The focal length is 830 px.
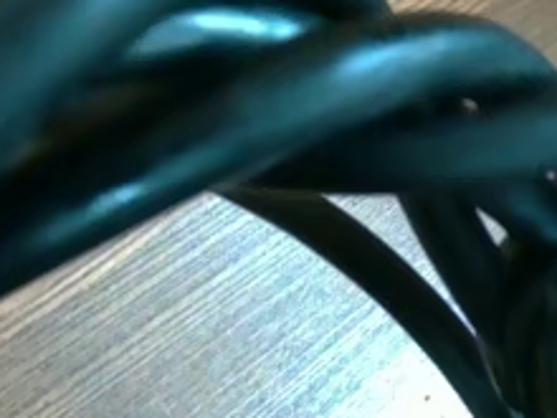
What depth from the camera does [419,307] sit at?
8.9cm

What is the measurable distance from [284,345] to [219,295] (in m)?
0.030

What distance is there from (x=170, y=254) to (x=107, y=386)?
1.77 inches

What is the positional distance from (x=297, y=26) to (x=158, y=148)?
1.2cm

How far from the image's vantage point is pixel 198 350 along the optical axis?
269 mm

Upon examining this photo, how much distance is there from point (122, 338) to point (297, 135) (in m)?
0.212

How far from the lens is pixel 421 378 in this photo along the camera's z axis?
0.316 m

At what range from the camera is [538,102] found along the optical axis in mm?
60

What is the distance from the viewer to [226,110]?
5.3 centimetres

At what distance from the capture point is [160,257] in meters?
0.268

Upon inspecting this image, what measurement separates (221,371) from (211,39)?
22.7 cm

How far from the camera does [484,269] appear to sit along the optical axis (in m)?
0.070

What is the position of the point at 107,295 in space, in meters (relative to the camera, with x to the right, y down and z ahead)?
(-0.050, 0.026, 0.256)

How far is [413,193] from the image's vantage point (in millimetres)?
62

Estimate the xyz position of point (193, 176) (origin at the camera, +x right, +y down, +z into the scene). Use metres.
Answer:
(-0.005, -0.002, 0.054)

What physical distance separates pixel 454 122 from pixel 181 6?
21mm

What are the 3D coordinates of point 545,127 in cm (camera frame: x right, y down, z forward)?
(2.0, -0.6, 6.0)

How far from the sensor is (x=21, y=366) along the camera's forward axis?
24.0 cm
